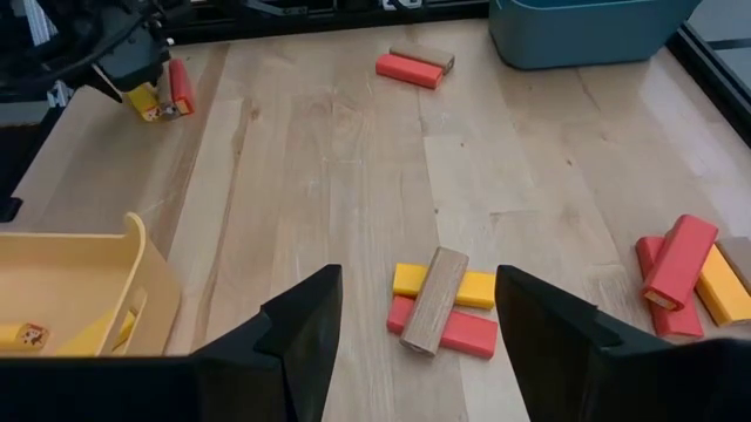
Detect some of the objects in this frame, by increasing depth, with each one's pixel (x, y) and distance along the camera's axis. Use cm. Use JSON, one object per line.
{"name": "brown wooden block", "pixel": [424, 329], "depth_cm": 25.1}
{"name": "red block", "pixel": [685, 321], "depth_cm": 25.5}
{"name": "red block", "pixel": [670, 284], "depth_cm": 25.6}
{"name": "red block", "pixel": [465, 333], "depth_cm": 26.2}
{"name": "yellow block", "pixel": [13, 337], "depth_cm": 26.4}
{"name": "yellow block", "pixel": [87, 342], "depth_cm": 26.6}
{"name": "yellow block", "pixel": [718, 287], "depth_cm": 26.6}
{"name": "yellow block", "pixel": [475, 290], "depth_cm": 27.8}
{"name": "yellow plastic bin", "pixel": [63, 285], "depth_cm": 31.4}
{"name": "blue plastic bin", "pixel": [527, 34], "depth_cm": 39.5}
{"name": "red block", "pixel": [426, 75], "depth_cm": 42.0}
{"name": "brown wooden block", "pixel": [444, 60], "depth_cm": 43.2}

